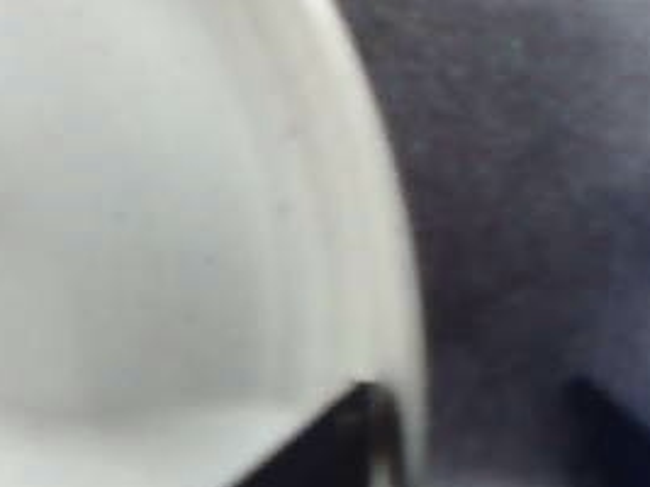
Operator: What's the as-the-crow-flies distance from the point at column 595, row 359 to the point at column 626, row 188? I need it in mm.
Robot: 23 millimeters
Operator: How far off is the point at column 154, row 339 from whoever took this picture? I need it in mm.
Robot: 151 millimeters
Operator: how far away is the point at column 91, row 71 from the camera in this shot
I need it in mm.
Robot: 142 millimeters
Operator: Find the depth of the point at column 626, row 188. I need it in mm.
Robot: 132 millimeters
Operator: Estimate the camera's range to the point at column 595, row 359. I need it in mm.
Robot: 140 millimeters
